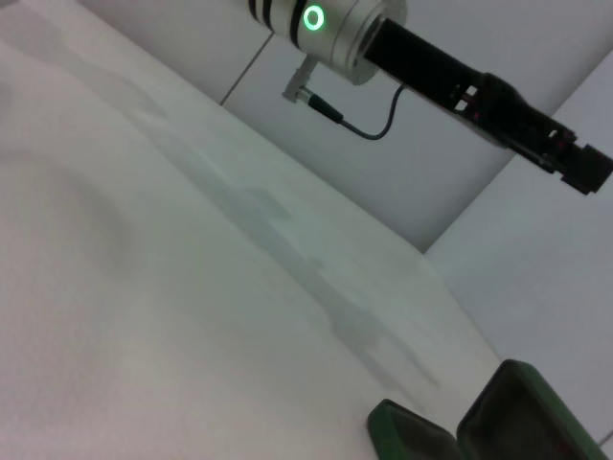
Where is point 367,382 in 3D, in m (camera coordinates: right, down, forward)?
(0.036, 0.101, 0.388)

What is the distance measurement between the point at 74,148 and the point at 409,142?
54.2 centimetres

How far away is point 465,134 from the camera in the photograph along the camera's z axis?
819mm

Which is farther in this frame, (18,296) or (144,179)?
(144,179)

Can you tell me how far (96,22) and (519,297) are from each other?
565 millimetres

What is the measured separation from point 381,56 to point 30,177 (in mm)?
194

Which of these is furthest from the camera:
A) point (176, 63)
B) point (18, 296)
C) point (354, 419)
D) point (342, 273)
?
point (176, 63)

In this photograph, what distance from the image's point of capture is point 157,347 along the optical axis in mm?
263

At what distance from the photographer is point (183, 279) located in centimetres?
32.2

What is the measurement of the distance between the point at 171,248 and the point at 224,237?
0.235 ft

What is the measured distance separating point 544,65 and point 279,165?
393 mm

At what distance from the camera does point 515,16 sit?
2.471 feet

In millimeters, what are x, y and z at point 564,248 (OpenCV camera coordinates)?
(286, 20, 665)

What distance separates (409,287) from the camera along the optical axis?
0.680 m

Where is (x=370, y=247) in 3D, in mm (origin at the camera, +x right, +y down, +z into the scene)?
(70, 20, 703)

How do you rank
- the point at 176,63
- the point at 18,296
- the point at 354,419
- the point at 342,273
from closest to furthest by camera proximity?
the point at 18,296
the point at 354,419
the point at 342,273
the point at 176,63

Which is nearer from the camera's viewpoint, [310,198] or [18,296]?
[18,296]

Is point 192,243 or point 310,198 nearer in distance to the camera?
point 192,243

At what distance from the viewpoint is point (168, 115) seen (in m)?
0.546

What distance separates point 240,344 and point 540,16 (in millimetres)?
653

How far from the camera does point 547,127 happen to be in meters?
0.285

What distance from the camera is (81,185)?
32.6 centimetres

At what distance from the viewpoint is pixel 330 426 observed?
309 millimetres
